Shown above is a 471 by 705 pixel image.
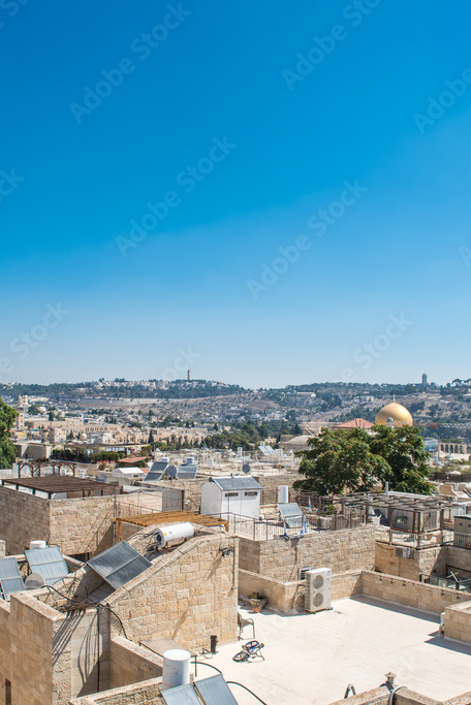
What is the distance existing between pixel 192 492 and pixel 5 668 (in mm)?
13009

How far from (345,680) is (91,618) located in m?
4.05

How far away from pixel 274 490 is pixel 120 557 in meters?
18.8

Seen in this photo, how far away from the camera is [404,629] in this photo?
1218 centimetres

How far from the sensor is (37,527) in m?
16.8

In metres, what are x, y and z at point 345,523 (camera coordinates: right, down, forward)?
(3.34, 5.25, 19.14)

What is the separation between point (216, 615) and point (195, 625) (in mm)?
475

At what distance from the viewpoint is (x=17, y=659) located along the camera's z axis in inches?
397

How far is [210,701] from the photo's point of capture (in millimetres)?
7510

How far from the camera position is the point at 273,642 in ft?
37.1

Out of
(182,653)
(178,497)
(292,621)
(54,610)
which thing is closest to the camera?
(182,653)

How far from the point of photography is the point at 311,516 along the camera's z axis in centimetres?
1945

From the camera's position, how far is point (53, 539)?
53.6 feet

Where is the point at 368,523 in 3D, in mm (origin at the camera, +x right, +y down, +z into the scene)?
(4216, 5503, 20055)

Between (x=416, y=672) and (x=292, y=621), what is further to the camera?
(x=292, y=621)

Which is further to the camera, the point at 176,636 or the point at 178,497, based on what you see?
the point at 178,497

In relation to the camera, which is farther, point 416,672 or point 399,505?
point 399,505

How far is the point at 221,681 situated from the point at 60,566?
17.5ft

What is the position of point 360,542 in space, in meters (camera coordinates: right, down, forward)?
(3.42, 5.23, 17.16)

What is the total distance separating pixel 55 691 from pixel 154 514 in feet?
20.2

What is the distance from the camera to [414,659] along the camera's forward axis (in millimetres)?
10507

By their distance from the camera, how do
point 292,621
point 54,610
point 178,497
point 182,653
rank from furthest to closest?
point 178,497, point 292,621, point 54,610, point 182,653

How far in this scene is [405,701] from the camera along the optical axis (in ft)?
25.3
